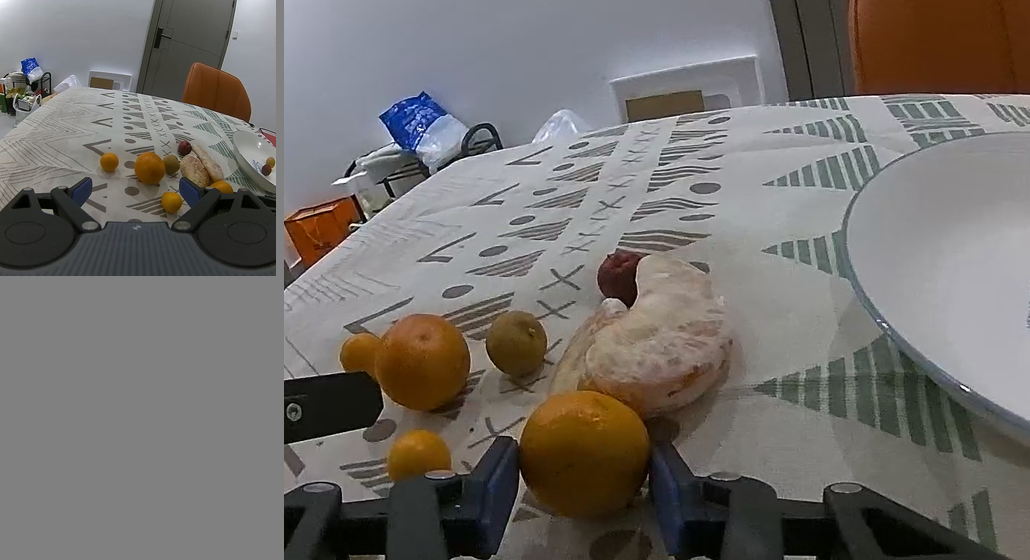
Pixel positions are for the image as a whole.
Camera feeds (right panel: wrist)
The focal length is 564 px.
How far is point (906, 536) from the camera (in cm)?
7.2
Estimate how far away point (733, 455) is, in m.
0.172
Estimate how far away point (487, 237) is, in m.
0.370
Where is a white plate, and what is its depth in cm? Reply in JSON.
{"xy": [970, 240], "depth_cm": 20.3}
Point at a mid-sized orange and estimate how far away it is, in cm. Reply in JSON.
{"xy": [585, 450], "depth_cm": 13.2}
